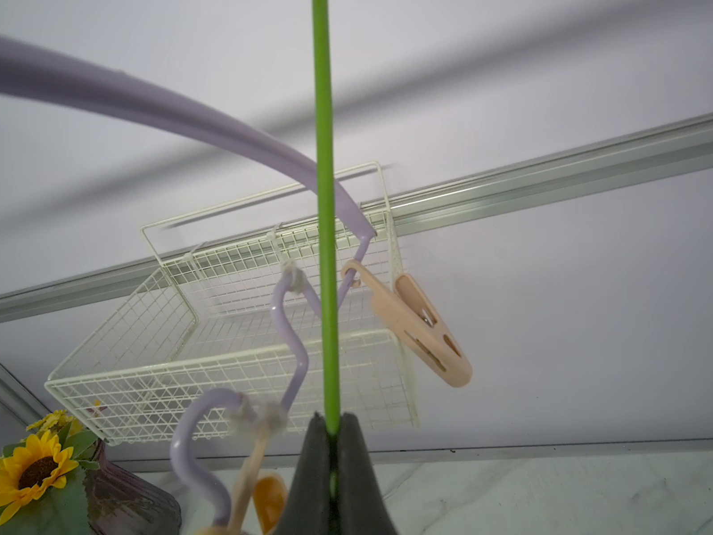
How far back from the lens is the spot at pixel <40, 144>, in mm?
288
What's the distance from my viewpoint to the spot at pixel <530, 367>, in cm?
40.6
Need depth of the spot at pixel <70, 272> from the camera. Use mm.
372
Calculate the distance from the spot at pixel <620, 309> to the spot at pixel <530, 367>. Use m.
0.113
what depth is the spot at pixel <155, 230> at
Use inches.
13.1
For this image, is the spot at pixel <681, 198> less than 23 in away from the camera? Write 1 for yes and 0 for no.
1
